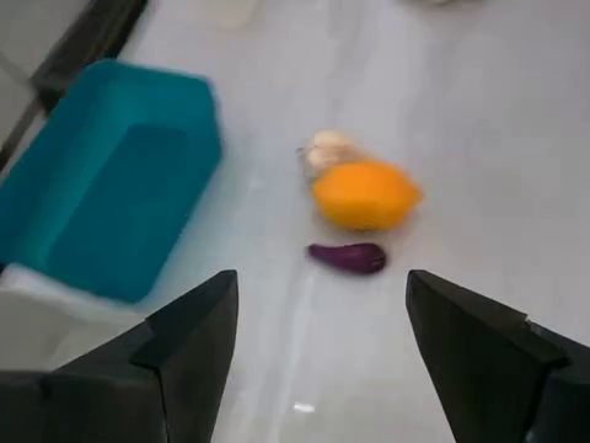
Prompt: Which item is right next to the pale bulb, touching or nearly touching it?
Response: The orange-yellow fruit

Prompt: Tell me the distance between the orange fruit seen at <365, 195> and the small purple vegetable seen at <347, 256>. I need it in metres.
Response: It's about 0.05 m.

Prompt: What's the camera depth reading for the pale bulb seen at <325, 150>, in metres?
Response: Depth: 0.30 m.

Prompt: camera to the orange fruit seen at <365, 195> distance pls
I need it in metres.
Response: Looks like 0.27 m.

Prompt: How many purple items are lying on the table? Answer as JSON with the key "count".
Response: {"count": 1}

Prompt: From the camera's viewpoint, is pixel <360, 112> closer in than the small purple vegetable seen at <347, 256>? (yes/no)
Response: No

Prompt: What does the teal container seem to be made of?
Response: It seems to be made of plastic.

